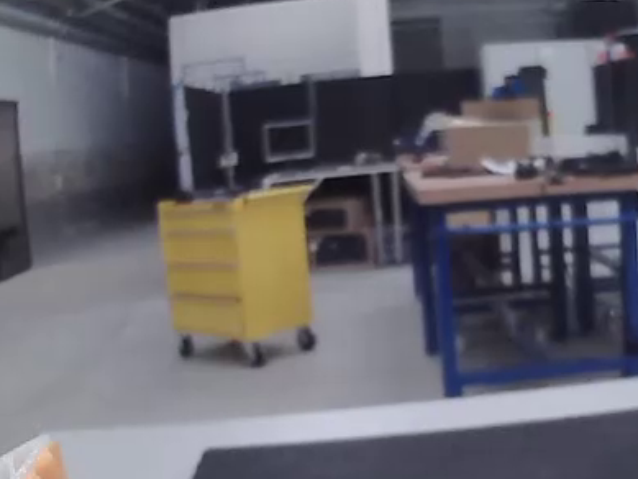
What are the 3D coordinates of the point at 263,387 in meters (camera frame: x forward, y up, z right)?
(4.358, -0.716, -0.276)

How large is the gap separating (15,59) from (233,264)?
5.111 metres

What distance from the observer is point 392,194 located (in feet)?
25.767

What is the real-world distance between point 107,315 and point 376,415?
5759 millimetres

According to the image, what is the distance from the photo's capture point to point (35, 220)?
8.793 meters

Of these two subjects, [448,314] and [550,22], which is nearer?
[448,314]

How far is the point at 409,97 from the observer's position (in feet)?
25.851

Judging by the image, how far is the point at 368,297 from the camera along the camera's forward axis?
252.98 inches

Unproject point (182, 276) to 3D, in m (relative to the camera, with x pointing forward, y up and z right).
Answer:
(5.179, -0.204, -0.791)

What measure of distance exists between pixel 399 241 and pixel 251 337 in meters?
3.168

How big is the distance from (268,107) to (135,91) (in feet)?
10.042

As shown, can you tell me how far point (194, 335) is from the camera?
5.632 metres

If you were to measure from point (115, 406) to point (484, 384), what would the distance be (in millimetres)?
1769

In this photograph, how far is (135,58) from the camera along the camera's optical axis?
10.668m

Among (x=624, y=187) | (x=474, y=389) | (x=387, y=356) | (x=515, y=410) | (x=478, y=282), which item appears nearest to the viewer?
(x=515, y=410)

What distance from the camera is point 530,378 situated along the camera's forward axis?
361.7 cm

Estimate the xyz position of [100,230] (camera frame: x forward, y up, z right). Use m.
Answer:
(9.686, 0.130, -2.421)

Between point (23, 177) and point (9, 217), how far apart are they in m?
0.505

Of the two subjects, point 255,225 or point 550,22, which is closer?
point 255,225

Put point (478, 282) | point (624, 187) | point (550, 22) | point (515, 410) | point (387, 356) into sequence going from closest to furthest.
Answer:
point (515, 410)
point (624, 187)
point (387, 356)
point (478, 282)
point (550, 22)

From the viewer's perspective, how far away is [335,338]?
5.298 metres

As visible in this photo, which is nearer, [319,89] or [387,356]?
[387,356]

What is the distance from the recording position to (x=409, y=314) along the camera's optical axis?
570.6 cm
